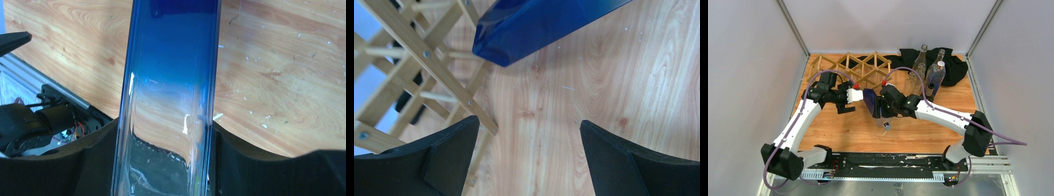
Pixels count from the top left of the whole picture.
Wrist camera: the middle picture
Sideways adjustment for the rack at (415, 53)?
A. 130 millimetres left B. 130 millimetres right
A
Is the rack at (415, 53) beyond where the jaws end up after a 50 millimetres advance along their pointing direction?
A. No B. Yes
B
